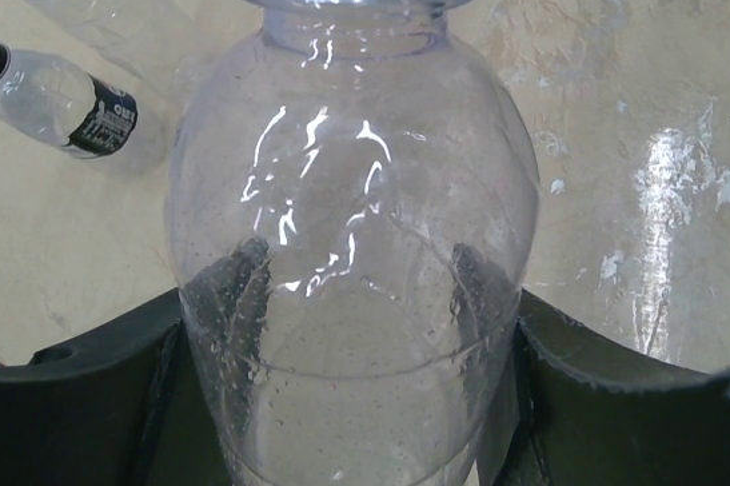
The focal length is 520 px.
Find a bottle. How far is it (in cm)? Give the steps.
Location: (36, 92)
Opposite edges: (37, 140), (74, 66)
Apparent span = √((74 - 37)² + (140 - 66)²) = 83 px
Real span ≈ 5.4 cm
Depth = focal length × real span / apparent span = 520 × 5.4 / 83 = 33.8 cm
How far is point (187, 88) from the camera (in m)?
0.417
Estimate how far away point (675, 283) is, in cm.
30.5
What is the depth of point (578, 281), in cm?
31.8
